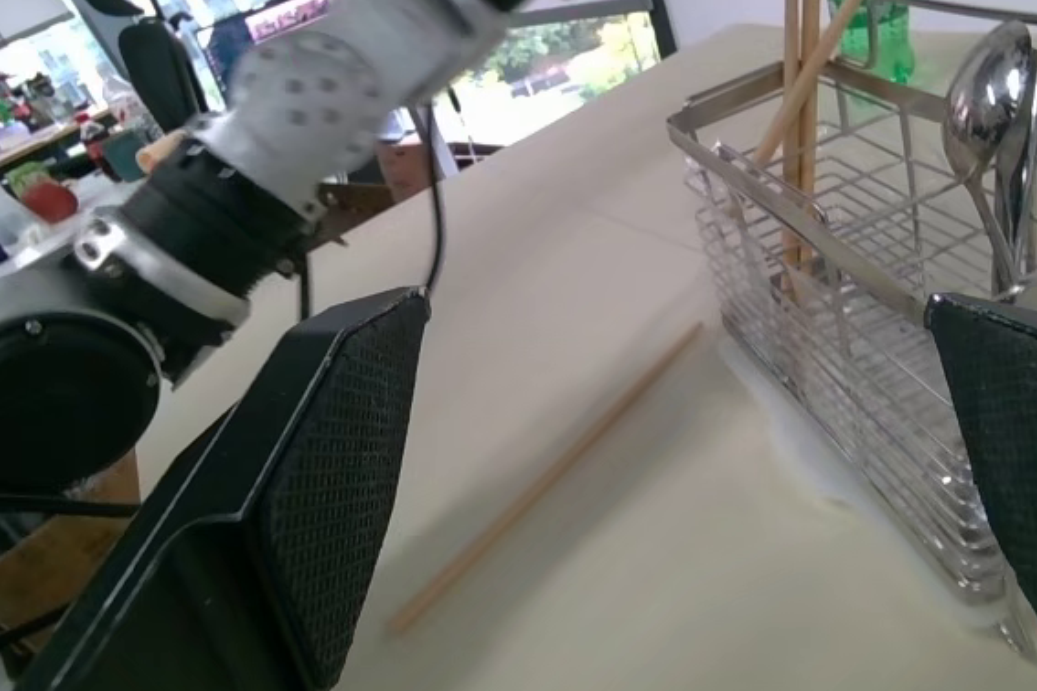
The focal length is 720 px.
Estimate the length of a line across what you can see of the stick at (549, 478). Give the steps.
Actual size: about 22.0 cm
Endpoints: (392, 631), (694, 339)
Size in the image = sqrt((694 - 392)^2 + (631 - 339)^2) = 420 px
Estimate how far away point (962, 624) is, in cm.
24.6
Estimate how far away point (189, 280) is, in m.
0.259
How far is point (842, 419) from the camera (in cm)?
31.0
